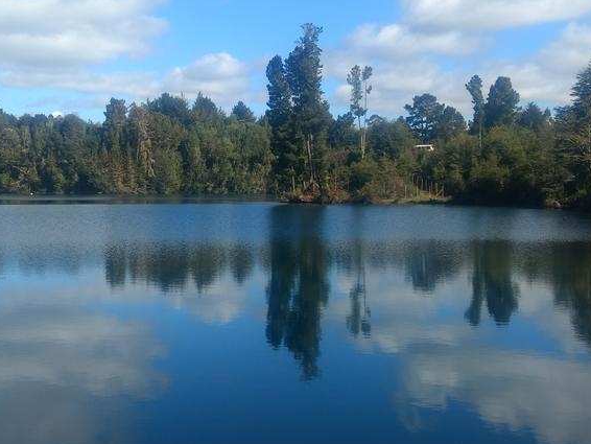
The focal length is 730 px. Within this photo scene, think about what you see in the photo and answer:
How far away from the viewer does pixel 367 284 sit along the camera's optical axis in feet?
64.1

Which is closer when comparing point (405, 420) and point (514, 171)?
point (405, 420)

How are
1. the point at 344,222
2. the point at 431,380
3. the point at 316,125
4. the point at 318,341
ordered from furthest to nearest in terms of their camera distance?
1. the point at 316,125
2. the point at 344,222
3. the point at 318,341
4. the point at 431,380

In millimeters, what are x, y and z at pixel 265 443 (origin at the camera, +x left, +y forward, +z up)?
(324, 7951, -2386)

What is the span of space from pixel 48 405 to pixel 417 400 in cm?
468

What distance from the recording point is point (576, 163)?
56.3 metres

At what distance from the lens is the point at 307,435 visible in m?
8.23

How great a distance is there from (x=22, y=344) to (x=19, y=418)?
13.3ft

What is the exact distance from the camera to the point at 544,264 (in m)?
23.2

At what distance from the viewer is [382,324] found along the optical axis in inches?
566

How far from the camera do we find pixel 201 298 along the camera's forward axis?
17.3 meters

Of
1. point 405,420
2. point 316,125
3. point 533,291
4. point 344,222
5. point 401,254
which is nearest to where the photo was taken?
point 405,420

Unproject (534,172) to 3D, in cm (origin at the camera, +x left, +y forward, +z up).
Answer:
(-2043, 6295, 422)

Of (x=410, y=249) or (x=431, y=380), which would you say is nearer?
(x=431, y=380)

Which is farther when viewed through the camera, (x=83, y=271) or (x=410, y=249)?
(x=410, y=249)

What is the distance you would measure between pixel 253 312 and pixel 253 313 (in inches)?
4.6

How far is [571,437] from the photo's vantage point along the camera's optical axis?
8359 millimetres

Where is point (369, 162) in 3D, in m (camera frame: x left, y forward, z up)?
(-7.28, 72.41, 5.91)

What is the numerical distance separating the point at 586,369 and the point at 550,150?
174 ft

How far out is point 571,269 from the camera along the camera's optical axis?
876 inches

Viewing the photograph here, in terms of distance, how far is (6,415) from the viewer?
8.87 meters

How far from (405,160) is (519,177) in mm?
13442

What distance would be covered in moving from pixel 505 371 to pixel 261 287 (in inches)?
349
